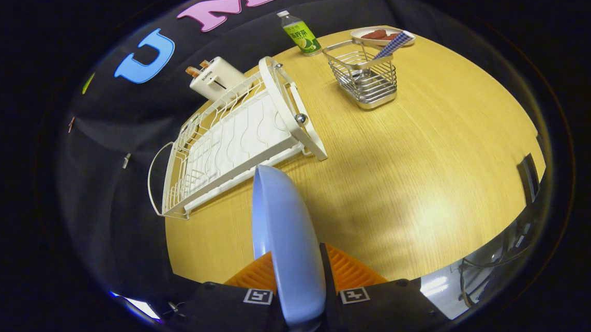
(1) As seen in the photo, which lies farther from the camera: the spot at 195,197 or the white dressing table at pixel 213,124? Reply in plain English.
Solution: I can't tell, because I don't see any white dressing table.
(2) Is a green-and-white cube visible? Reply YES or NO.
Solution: NO
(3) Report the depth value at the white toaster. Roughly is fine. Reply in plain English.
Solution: I'd estimate 14 inches.
